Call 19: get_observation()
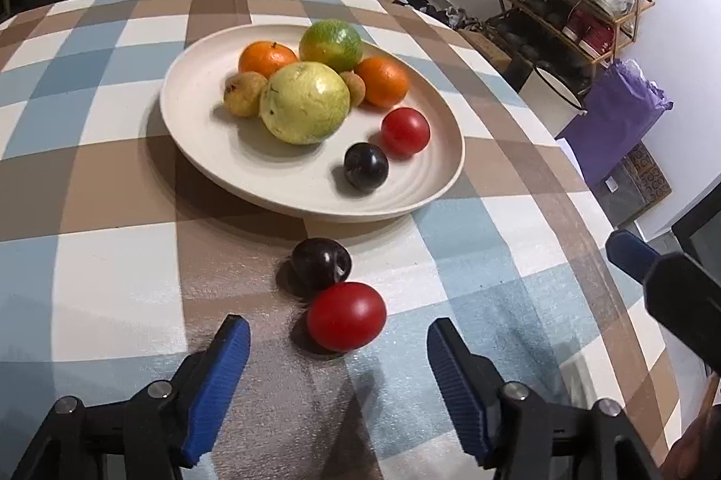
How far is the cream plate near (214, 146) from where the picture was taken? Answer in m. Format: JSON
{"result_m": 0.213}
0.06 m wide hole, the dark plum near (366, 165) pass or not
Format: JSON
{"result": true}
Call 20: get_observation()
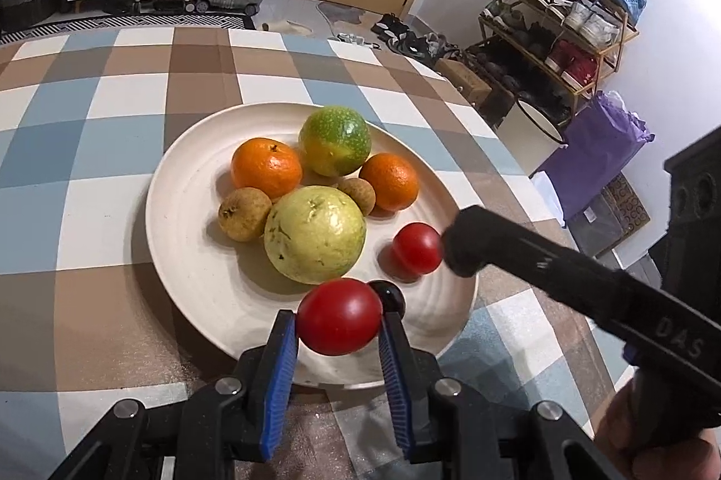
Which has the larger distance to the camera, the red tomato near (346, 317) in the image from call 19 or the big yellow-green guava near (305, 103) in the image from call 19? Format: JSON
{"result": "big yellow-green guava"}
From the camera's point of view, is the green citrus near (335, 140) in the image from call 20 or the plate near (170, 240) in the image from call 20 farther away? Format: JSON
{"result": "green citrus"}
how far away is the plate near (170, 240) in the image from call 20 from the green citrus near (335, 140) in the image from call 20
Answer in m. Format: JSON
{"result_m": 0.130}
